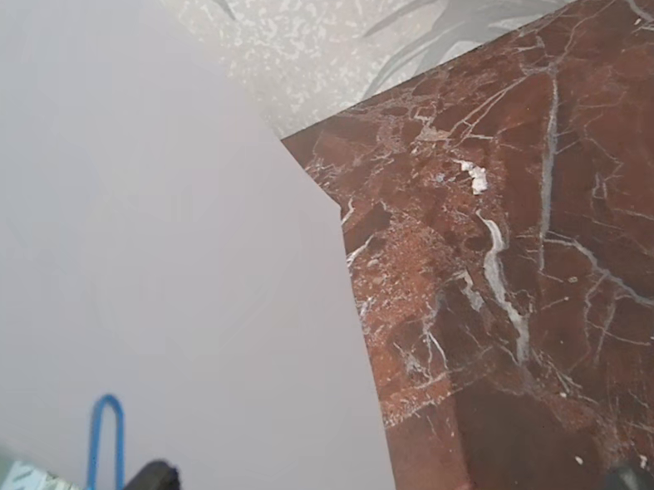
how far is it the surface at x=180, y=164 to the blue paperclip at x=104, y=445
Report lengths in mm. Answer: About 99 mm.
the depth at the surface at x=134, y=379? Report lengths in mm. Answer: I'd estimate 129 mm.
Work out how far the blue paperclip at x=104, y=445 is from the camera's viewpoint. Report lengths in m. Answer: It's 0.115 m away.
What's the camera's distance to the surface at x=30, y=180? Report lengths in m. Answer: The camera is 0.128 m from the surface at x=30, y=180.
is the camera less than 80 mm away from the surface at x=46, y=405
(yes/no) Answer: no
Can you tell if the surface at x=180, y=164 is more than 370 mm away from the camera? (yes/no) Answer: no
